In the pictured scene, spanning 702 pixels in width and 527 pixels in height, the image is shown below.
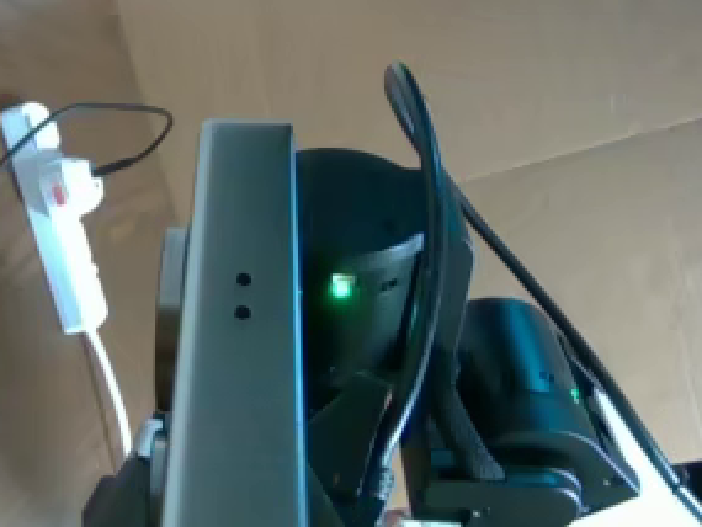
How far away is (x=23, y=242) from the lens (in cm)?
63.9

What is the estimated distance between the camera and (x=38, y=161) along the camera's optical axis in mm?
642

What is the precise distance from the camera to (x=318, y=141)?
1042 millimetres

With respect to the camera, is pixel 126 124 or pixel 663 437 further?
pixel 663 437

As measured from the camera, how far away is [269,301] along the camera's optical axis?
9.1 centimetres

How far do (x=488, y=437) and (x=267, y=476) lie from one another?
227mm

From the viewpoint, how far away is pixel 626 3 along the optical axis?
98.7cm

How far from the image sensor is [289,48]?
40.51 inches

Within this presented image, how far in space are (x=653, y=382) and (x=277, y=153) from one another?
1.021 m

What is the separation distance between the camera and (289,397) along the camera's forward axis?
83 mm

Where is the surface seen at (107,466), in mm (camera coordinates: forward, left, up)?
(700, 218, -183)

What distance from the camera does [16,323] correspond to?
596mm

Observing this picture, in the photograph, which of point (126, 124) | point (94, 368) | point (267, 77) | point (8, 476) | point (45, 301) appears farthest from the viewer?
point (267, 77)

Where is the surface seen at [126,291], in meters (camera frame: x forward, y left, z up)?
(0.839, 0.241, -0.031)

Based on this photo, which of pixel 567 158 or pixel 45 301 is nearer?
pixel 45 301

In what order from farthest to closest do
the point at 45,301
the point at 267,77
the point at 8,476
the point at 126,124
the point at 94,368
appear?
the point at 267,77, the point at 126,124, the point at 94,368, the point at 45,301, the point at 8,476

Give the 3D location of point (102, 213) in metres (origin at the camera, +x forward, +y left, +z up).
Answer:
(0.821, 0.264, 0.053)

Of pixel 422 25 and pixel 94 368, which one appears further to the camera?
pixel 422 25

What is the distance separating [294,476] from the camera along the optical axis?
7.6 centimetres

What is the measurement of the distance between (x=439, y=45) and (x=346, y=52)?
115mm

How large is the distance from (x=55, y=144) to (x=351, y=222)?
508mm

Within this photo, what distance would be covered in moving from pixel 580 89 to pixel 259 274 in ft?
3.210

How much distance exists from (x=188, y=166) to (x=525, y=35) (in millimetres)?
454
